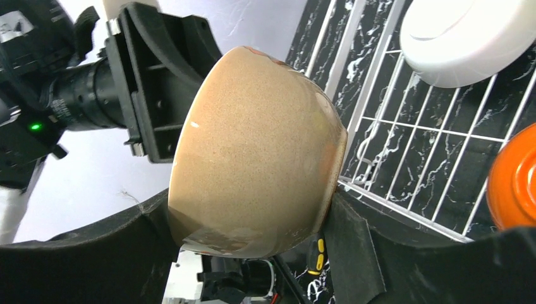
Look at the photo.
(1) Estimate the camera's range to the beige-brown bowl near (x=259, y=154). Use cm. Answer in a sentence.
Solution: The distance between the lens and the beige-brown bowl near (x=259, y=154) is 10.6 cm.
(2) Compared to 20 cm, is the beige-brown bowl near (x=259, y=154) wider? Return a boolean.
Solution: False
